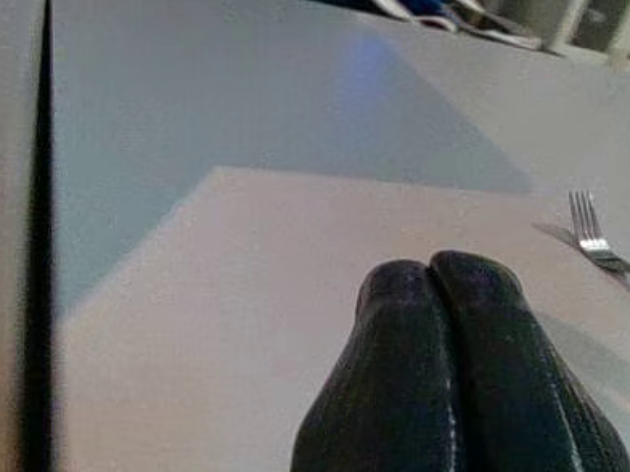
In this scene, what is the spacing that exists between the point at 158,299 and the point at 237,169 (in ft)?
0.395

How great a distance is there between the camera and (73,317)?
23.4cm

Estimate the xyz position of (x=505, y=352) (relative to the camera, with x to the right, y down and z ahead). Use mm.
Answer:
(20, 12, 66)

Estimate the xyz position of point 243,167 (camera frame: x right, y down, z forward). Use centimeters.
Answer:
(-3.8, -3.7, 36.0)

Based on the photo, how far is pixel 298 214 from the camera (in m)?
0.334

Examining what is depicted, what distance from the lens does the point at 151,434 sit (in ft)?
0.663

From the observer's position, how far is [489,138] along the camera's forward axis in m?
0.512

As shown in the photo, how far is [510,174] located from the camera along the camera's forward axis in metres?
0.459

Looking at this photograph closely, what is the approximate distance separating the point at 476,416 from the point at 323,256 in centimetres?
24.8

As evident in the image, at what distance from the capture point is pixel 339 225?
33.6 cm

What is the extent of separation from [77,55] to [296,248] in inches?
8.64

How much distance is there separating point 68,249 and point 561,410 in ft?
0.768

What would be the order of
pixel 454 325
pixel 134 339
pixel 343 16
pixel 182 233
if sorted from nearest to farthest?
1. pixel 454 325
2. pixel 134 339
3. pixel 182 233
4. pixel 343 16

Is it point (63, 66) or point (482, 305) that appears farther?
point (63, 66)

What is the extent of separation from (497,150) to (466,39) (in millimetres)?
369

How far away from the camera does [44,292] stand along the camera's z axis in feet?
0.816

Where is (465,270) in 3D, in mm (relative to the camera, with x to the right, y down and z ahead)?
(20, 5, 86)

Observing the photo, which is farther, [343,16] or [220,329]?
[343,16]

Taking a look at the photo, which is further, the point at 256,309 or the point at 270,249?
the point at 270,249

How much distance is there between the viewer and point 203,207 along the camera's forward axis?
31.5 centimetres

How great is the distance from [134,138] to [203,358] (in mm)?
163

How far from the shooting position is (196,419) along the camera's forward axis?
211mm

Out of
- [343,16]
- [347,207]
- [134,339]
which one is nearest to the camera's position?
[134,339]
